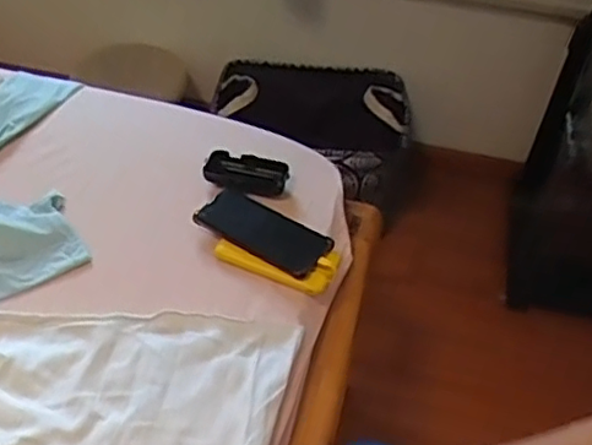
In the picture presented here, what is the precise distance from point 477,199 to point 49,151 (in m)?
0.923

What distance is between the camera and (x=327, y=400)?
2.455 feet

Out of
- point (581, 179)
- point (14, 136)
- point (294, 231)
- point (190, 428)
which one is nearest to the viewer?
point (190, 428)

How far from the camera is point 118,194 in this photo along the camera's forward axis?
870 mm

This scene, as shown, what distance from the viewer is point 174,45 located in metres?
1.721

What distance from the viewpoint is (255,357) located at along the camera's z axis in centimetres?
72.4

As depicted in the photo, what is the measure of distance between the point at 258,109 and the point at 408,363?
603mm

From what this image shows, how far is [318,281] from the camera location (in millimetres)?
800

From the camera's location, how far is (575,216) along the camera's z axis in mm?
1349

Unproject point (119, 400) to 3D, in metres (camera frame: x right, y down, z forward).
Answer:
(-0.178, 0.179, 0.684)

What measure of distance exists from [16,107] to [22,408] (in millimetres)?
489

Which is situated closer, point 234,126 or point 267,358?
point 267,358

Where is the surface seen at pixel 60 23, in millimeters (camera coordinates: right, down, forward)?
(-589, -490, 1789)

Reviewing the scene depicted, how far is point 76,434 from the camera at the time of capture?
65.6 centimetres

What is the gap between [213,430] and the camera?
667 mm

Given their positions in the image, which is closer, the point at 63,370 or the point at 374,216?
the point at 63,370

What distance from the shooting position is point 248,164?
3.013 ft

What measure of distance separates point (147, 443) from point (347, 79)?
1.089 meters

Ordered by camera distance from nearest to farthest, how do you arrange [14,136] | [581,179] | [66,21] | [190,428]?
[190,428], [14,136], [581,179], [66,21]

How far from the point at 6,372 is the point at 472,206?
106.5cm

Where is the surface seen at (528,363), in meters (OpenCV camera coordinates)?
(0.455, 0.280, 1.395)

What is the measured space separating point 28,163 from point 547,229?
961mm

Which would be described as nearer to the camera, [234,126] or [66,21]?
[234,126]
